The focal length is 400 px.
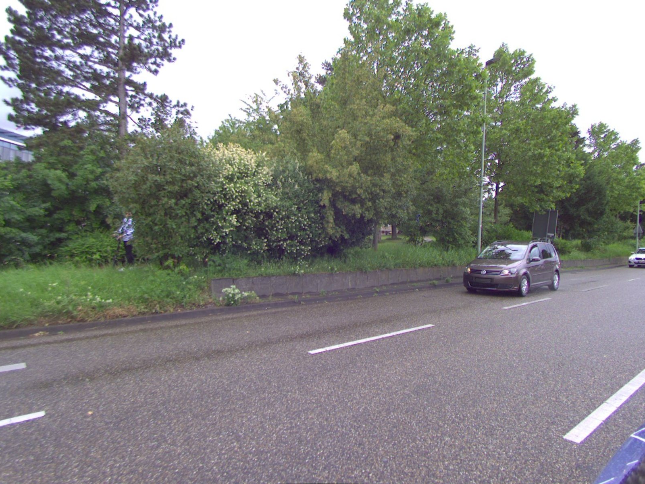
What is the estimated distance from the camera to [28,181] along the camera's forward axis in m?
14.3

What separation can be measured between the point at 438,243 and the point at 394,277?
5.30 meters

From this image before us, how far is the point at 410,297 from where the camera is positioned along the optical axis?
10814 mm

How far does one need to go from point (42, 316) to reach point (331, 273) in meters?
6.64

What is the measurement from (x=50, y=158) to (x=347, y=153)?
1125 centimetres

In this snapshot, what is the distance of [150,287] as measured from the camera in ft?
25.1

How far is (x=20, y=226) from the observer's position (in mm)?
13965

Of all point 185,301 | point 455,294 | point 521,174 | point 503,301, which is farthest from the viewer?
point 521,174

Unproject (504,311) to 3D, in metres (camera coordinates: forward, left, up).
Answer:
(8.90, -4.04, -1.47)

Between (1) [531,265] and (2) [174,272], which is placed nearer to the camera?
(2) [174,272]

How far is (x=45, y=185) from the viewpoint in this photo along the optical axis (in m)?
14.9

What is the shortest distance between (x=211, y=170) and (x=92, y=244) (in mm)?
8257

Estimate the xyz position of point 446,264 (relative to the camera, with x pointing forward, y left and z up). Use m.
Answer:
(14.93, -4.60, -0.80)

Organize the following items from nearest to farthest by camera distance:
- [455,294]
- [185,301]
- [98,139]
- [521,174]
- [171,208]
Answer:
[185,301]
[171,208]
[455,294]
[98,139]
[521,174]

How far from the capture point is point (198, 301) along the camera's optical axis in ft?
26.8

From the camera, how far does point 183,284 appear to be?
27.9 ft

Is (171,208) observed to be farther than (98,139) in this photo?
No

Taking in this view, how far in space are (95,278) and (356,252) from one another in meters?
7.76

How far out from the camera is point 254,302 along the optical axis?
8.96 meters

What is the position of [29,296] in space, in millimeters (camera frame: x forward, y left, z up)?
(6556, 4802, -855)

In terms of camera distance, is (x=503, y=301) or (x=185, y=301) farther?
(x=503, y=301)

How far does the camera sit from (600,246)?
1191 inches

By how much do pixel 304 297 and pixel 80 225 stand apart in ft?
35.5
